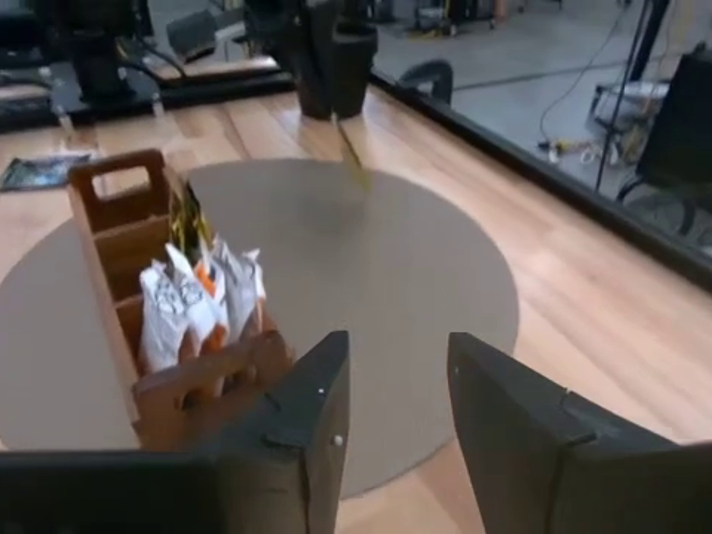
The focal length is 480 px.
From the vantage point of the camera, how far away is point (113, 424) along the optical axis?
0.266 m

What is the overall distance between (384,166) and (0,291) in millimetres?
357

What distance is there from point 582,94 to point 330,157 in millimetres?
3243

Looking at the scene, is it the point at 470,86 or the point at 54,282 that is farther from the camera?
the point at 470,86

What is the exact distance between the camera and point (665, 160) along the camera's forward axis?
6.815ft

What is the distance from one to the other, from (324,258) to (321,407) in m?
0.322

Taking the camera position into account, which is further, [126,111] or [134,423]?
[126,111]

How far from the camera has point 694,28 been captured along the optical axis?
9.456ft

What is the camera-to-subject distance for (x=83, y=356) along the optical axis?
0.993ft

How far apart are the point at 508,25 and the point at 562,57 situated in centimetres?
107.4

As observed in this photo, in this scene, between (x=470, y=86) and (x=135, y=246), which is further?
(x=470, y=86)

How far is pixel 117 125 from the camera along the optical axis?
59.2cm

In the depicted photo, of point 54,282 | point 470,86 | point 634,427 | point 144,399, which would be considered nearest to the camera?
point 634,427

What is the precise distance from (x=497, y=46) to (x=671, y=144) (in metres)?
2.481

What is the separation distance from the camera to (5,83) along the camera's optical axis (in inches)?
27.47

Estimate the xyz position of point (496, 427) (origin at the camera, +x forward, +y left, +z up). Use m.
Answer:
(0.080, -0.023, -0.027)

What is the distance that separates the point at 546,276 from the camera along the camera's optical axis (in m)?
0.378

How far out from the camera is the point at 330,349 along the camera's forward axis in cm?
9.3

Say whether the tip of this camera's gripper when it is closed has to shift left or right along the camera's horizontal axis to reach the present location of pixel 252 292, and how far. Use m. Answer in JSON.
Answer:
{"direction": "left", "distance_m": 0.061}

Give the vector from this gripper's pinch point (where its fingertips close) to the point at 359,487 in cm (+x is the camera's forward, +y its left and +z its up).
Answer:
(13.2, 1.0, -9.1)

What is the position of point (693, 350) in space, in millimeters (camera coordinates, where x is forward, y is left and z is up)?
(318, -226, -56)

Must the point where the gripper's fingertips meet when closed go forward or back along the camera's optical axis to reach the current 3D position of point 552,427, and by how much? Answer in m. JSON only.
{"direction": "back", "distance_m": 0.045}

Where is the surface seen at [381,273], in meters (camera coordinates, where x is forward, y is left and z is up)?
(0.375, -0.020, -0.005)

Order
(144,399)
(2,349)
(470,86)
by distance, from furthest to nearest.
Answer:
(470,86), (2,349), (144,399)

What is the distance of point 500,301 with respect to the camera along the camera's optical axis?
35.3 cm

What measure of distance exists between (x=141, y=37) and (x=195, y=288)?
0.500 metres

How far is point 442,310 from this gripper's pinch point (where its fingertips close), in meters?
0.241
